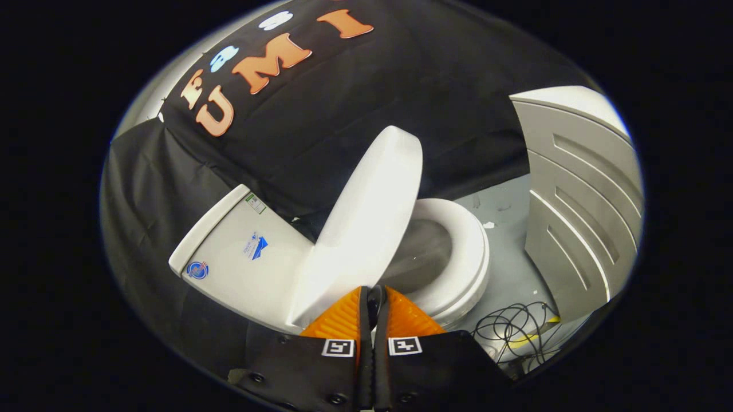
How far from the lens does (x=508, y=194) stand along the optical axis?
83.1cm

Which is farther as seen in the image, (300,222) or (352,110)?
(300,222)

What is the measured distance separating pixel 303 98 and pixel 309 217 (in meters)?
0.89

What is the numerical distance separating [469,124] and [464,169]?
11.90 inches

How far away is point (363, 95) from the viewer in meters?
0.71

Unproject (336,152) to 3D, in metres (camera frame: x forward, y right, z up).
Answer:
(0.928, -0.189, 0.371)

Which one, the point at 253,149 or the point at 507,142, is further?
the point at 253,149

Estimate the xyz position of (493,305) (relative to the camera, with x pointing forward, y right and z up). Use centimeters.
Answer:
(46.5, 41.1, -35.7)

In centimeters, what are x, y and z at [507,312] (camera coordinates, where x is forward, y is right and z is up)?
(41.4, 44.8, -37.5)

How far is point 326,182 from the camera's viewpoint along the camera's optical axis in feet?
3.49

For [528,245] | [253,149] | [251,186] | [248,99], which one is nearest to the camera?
[528,245]

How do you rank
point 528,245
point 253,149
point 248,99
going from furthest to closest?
point 253,149, point 248,99, point 528,245

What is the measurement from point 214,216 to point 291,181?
785 millimetres

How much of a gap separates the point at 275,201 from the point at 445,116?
121.3 cm

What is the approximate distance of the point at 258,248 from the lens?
408mm

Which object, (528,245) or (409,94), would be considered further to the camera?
(409,94)

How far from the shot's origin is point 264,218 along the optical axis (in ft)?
1.59

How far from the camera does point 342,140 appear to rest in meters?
0.88

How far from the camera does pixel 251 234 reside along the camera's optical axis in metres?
0.41

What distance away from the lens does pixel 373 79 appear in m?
0.65

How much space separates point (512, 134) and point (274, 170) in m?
1.44

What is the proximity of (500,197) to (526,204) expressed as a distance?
17.1 cm

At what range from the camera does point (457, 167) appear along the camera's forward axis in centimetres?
94.3
